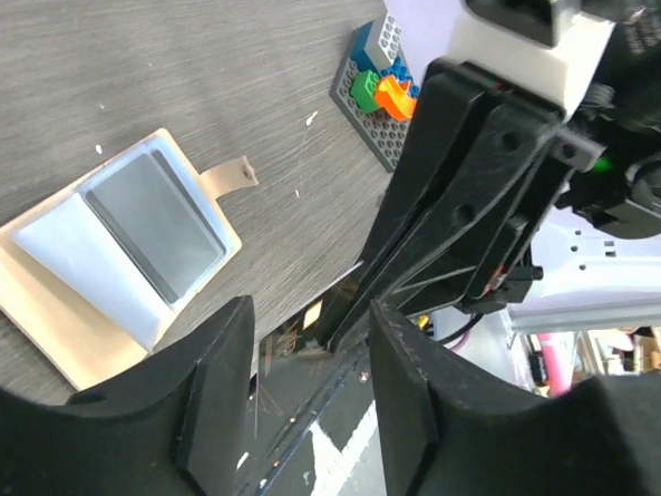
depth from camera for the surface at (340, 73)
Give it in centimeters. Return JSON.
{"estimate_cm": 52.6}
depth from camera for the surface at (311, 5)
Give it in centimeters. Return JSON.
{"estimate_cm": 51.9}
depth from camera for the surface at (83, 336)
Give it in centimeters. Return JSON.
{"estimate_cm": 25.9}
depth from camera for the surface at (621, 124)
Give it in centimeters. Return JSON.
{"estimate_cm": 24.2}
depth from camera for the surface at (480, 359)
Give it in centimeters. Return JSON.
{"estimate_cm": 70.8}
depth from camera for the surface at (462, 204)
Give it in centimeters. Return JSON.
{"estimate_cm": 19.4}
